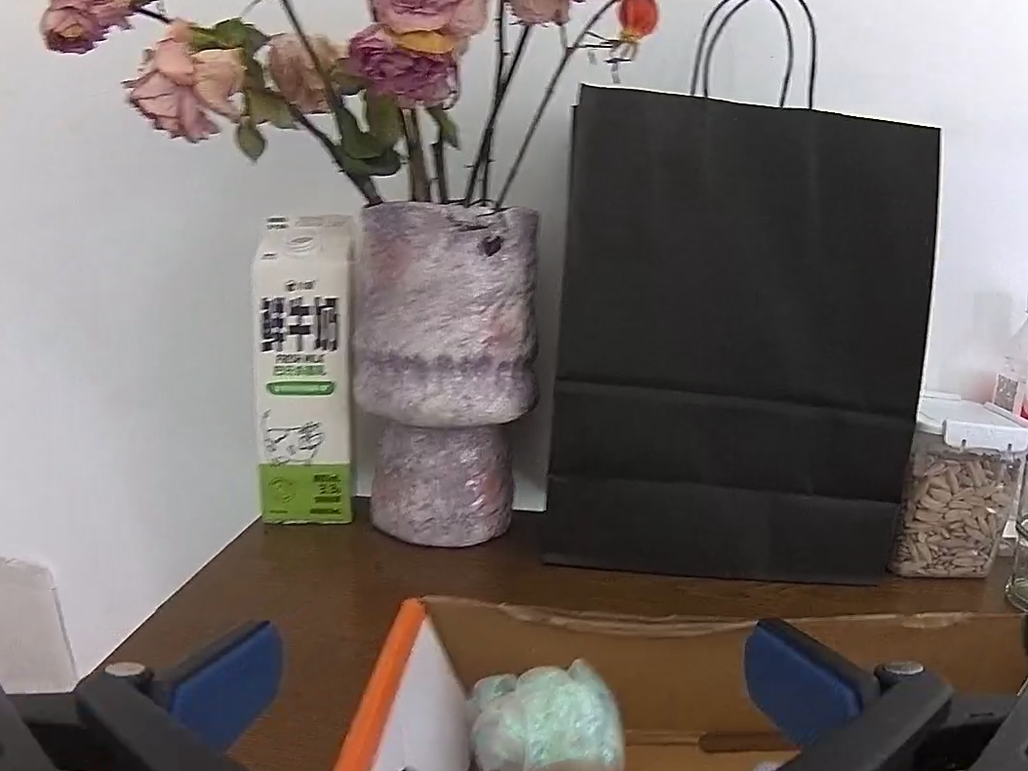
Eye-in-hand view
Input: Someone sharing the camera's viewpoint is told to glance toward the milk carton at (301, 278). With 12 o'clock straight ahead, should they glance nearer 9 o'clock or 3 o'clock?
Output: 9 o'clock
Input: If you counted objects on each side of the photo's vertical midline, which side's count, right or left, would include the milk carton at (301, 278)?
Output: left
